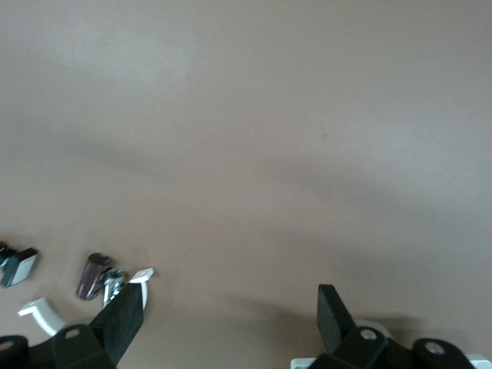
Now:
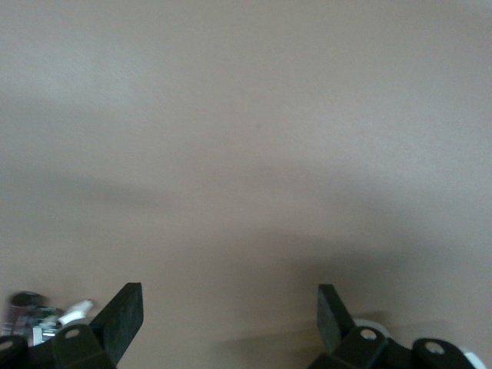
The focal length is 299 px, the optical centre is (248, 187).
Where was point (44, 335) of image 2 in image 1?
[112, 293]
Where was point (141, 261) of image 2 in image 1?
[201, 241]
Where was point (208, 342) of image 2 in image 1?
[247, 318]
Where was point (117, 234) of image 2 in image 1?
[184, 215]
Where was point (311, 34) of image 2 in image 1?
[383, 59]
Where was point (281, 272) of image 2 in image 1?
[321, 266]
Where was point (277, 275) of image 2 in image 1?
[317, 269]
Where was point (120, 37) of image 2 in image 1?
[214, 43]
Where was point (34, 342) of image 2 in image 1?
[104, 297]
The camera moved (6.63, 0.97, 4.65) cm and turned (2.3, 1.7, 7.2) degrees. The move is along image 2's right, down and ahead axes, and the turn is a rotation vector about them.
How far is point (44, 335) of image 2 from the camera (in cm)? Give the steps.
In image 1: (112, 293)
Lens distortion: small
Corrected for the turn = (112, 293) rotated by (-2.3, -1.7, -7.2) degrees = (114, 326)
Shift in x = 114 - 44 = 70 px
Pixels from centre = 114 - 248 = -134 px
Depth = (focal length * move right - pixels from centre * move ahead) / shift = (299 * 6.63 - (-134) * 4.65) / 70 = (1982.37 - (-623.1)) / 70 = 2605.47 / 70 = 37.2 cm
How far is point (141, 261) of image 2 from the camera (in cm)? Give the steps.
In image 1: (201, 241)
Lens distortion: small
Corrected for the turn = (201, 241) rotated by (-2.3, -1.7, -7.2) degrees = (199, 260)
Shift in x = 199 - 141 = 58 px
Pixels from centre = 199 - 248 = -49 px
Depth = (focal length * move right - pixels from centre * move ahead) / shift = (299 * 6.63 - (-49) * 4.65) / 58 = (1982.37 - (-227.85)) / 58 = 2210.22 / 58 = 38.1 cm
